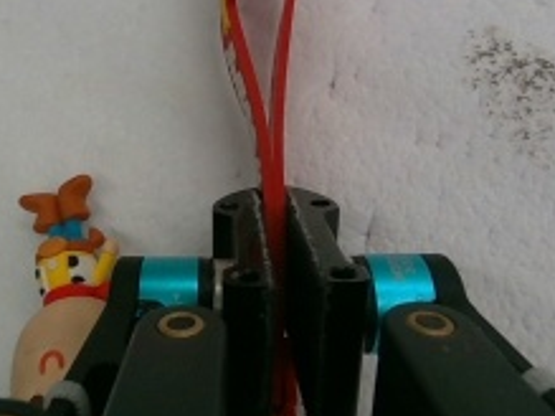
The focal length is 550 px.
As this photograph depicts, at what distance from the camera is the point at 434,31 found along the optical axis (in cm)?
12.3

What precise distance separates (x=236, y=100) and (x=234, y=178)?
0.058 feet

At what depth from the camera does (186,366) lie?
6.1 cm

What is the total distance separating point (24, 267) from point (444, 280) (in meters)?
0.083

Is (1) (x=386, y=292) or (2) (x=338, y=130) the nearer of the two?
(1) (x=386, y=292)

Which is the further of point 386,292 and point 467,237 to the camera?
point 467,237

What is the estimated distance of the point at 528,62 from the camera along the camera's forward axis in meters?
0.120

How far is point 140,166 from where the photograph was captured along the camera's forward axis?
116 mm

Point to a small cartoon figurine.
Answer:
[62, 292]

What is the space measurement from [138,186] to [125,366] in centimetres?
6.0

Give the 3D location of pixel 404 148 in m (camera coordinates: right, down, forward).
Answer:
(0.025, -0.012, 0.116)

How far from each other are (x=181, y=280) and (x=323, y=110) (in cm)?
5.4

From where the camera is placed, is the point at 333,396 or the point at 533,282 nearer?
the point at 333,396

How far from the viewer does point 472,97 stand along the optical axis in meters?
0.119

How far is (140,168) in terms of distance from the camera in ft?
0.382

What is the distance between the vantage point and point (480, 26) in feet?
0.402

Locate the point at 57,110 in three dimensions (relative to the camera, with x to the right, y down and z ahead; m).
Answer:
(-0.050, -0.022, 0.120)

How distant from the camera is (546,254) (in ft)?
0.362
